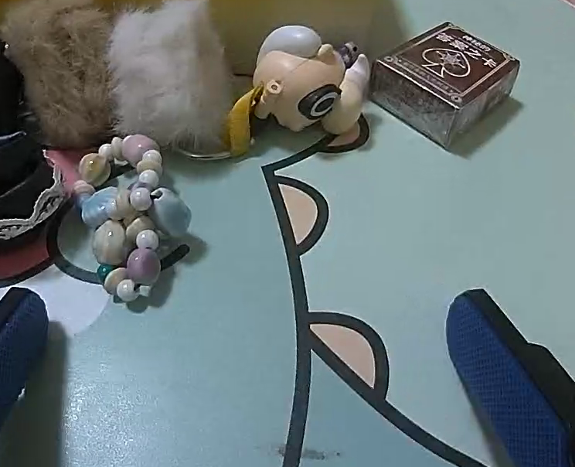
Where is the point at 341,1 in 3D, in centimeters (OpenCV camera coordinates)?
(2.1, -8.4, 15.8)

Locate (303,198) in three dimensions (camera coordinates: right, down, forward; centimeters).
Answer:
(0.5, -1.1, 14.7)

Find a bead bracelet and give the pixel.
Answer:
(132, 213)

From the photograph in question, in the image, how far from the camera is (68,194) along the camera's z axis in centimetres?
13.6

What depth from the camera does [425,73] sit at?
0.16m

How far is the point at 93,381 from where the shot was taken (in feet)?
0.35

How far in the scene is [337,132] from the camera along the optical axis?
0.538ft

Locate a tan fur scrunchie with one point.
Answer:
(59, 74)

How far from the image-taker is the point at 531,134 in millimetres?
177

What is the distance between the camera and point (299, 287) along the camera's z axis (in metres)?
0.13

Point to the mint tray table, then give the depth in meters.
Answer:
(478,229), 0.145 meters

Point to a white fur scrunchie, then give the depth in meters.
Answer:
(167, 74), 0.129 meters

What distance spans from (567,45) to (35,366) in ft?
0.98

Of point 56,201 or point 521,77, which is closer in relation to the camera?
point 56,201

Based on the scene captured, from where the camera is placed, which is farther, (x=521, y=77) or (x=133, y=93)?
(x=521, y=77)

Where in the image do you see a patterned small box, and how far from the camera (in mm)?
[444,82], 159 mm

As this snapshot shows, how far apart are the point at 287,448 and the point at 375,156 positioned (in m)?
0.10

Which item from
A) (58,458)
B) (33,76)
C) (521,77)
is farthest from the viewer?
(521,77)

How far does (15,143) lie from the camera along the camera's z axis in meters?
0.11

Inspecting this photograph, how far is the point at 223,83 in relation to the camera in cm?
14.5

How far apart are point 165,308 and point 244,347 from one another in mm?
23

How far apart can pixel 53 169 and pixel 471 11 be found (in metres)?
0.24
